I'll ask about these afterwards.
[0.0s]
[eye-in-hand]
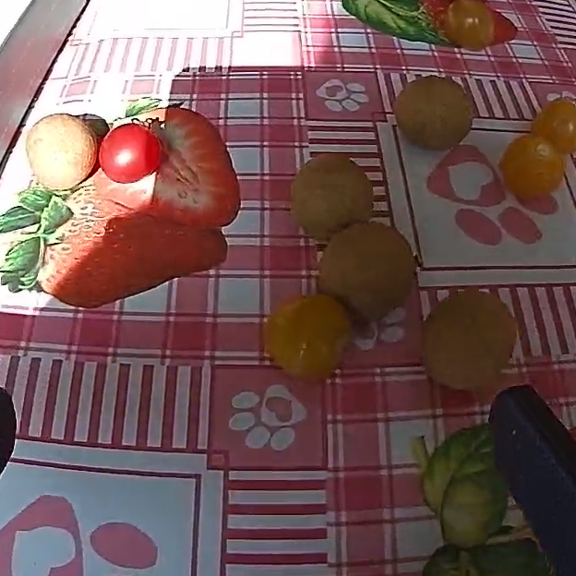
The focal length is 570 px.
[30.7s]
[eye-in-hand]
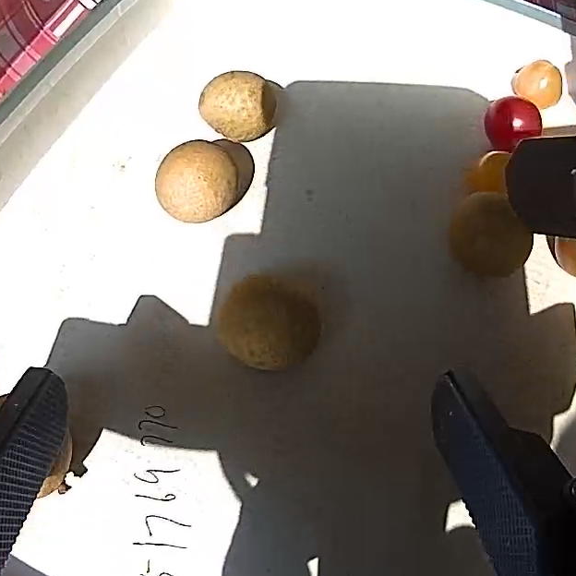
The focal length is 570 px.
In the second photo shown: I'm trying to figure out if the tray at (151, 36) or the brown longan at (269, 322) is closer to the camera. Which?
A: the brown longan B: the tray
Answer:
A
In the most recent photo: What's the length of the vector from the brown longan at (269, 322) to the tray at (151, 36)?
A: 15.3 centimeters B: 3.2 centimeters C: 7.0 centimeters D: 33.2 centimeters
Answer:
A
